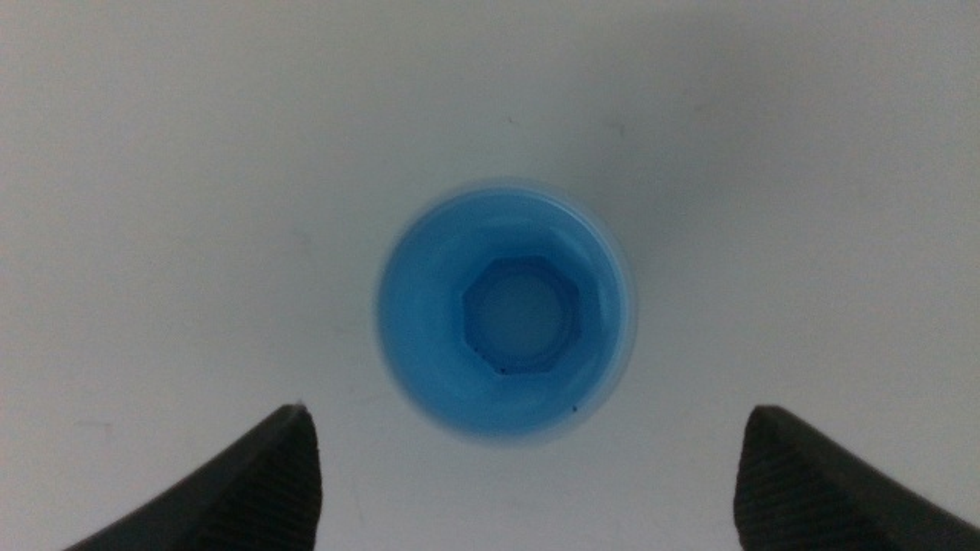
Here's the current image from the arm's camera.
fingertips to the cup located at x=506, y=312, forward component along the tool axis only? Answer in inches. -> 5.4 in from the fingertips.
